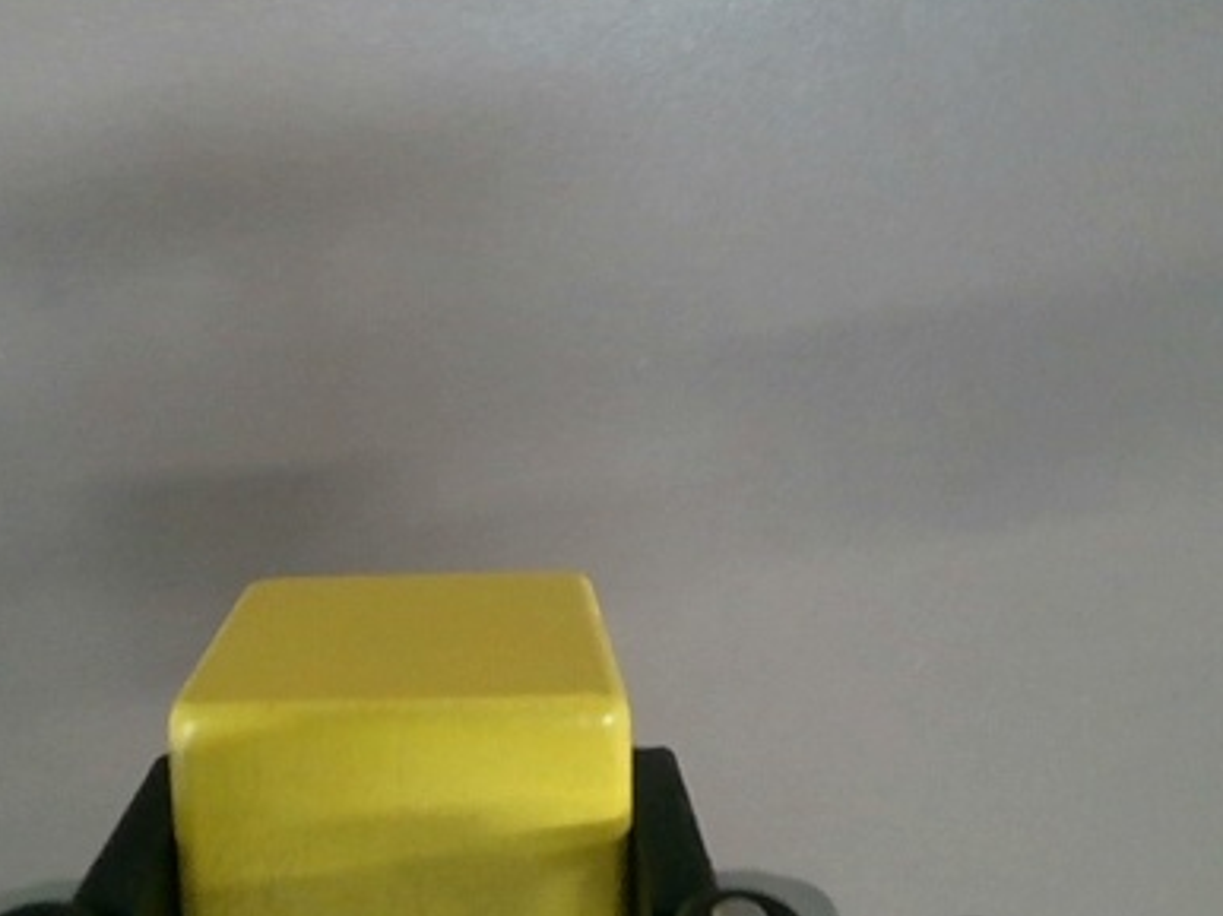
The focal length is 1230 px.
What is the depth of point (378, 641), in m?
0.148
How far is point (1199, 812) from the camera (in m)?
0.307
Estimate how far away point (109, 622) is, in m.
0.292
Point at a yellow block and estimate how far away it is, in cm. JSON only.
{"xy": [400, 746], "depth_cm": 12.9}
